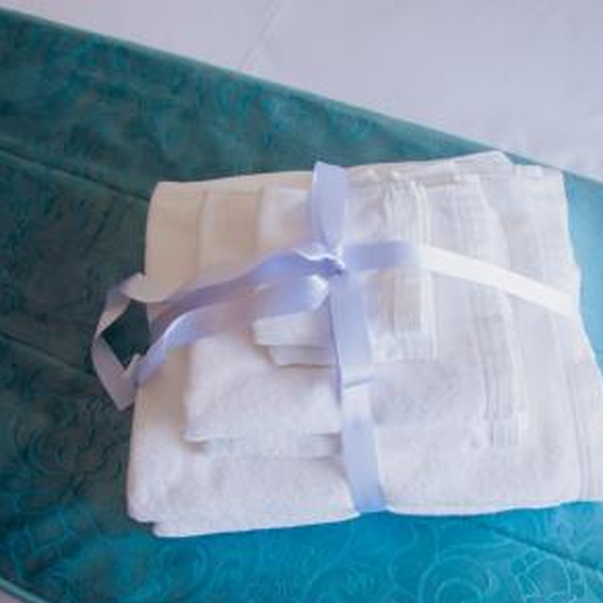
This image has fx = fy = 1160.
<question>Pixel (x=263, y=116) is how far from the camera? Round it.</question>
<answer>Around 118 centimeters</answer>
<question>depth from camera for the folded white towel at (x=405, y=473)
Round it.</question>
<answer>Around 88 centimeters</answer>
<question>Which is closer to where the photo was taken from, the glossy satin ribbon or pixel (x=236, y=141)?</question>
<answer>The glossy satin ribbon</answer>
